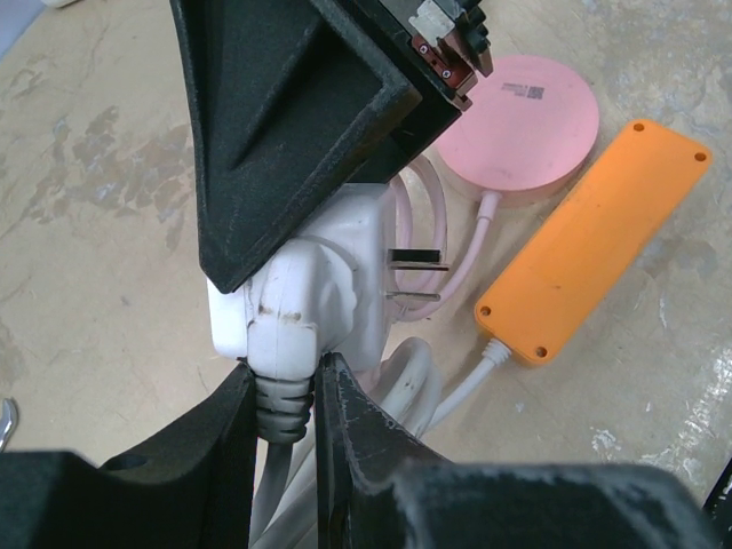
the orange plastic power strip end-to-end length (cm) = 16.0
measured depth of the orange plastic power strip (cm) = 27.2
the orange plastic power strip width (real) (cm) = 4.9
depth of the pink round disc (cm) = 31.0
